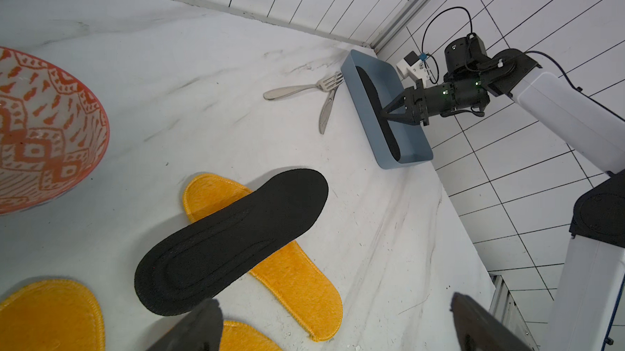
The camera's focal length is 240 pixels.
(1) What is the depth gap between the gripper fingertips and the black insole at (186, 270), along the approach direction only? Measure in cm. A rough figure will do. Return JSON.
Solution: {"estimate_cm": 9}
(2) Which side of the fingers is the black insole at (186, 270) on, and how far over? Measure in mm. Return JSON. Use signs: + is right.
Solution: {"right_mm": -131}
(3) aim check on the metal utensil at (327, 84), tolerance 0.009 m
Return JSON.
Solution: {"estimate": false}
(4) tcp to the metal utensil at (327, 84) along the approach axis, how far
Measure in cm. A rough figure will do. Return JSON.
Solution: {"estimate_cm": 45}
